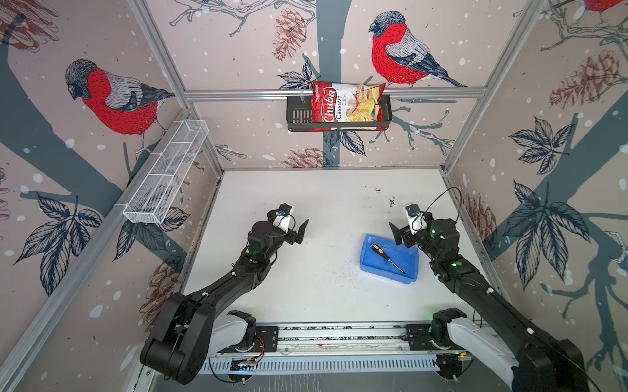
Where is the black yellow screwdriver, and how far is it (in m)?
(378, 249), 0.919 m
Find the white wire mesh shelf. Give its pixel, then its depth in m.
(162, 183), 0.763 m
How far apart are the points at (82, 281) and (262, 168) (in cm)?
83.6
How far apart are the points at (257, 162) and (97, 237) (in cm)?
75.4
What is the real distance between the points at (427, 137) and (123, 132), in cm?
117.9
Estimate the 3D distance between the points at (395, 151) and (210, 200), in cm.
95.9
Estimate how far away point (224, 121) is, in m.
1.068
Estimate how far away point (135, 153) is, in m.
0.737
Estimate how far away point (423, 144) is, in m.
1.176
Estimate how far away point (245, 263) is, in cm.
64.7
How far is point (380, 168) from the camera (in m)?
1.268
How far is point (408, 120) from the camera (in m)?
1.069
